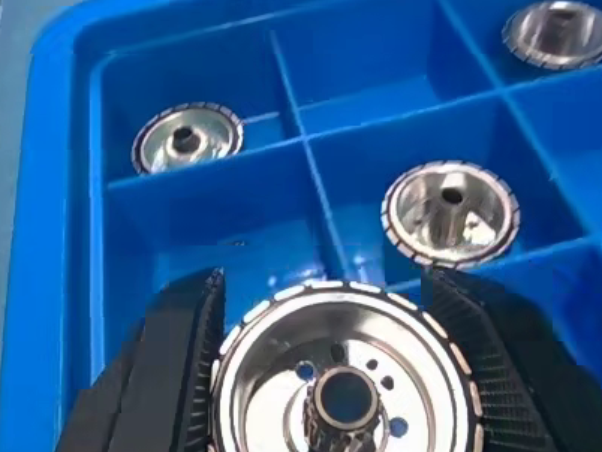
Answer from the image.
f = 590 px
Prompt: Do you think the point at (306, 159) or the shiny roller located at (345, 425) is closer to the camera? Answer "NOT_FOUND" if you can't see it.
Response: The shiny roller located at (345, 425)

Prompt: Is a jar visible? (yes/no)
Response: No

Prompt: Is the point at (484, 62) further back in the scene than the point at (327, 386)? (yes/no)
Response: Yes

